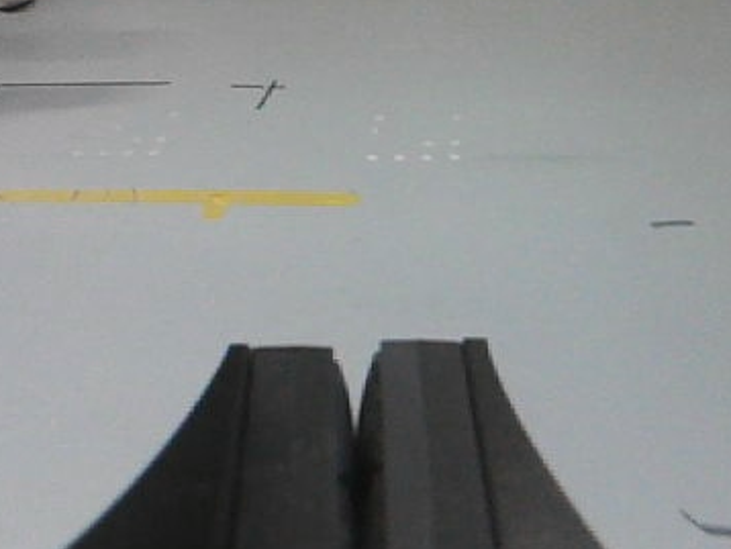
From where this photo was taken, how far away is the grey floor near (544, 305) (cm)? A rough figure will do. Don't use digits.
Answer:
One hundred fifty-two centimetres.
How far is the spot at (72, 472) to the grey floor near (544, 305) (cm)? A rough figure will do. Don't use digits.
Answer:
Seventy centimetres.
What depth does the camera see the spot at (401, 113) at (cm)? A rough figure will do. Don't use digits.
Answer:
Two hundred two centimetres.
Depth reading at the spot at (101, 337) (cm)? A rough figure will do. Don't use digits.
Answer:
One hundred fifty-three centimetres.
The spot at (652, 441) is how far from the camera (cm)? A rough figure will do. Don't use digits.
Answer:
One hundred twenty-nine centimetres.
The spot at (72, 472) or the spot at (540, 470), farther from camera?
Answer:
The spot at (72, 472).
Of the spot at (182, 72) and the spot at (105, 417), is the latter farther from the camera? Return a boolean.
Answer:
False
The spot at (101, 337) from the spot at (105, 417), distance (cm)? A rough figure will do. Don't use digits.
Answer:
Seventeen centimetres.
